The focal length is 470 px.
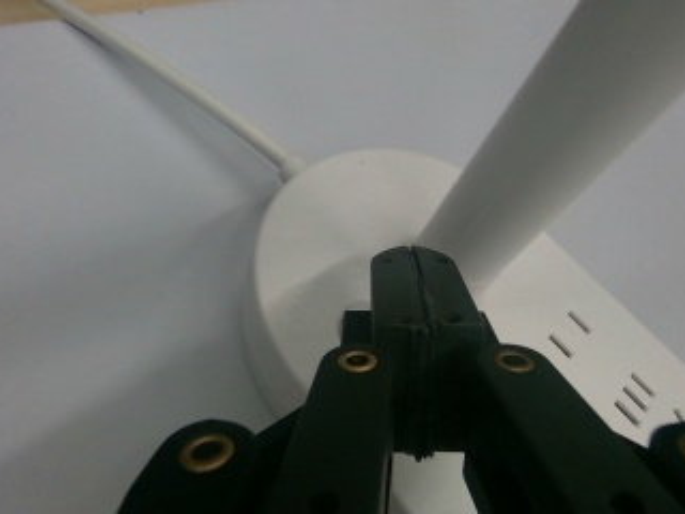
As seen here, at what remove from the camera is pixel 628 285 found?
19.7 centimetres

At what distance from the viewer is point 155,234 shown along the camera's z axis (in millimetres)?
147

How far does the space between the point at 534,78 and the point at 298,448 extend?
7.1cm

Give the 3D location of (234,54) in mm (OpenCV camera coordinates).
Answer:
(-47, -89, 206)

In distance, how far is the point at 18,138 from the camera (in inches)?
5.98

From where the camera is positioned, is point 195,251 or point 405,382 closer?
point 405,382

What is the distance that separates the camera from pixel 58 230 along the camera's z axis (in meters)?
0.139

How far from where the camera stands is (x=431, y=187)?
0.149 meters

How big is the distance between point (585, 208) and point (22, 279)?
0.225m

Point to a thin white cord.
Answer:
[180,84]

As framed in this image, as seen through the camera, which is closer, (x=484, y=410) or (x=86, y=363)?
(x=484, y=410)

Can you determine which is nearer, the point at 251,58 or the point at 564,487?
the point at 564,487

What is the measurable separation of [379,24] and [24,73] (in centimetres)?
17.3

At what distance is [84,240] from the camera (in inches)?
5.48

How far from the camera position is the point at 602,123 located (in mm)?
74

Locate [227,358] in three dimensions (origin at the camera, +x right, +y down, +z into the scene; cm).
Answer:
(-3.2, 2.8, 13.1)

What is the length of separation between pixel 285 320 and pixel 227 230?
0.056m

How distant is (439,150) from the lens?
0.693ft
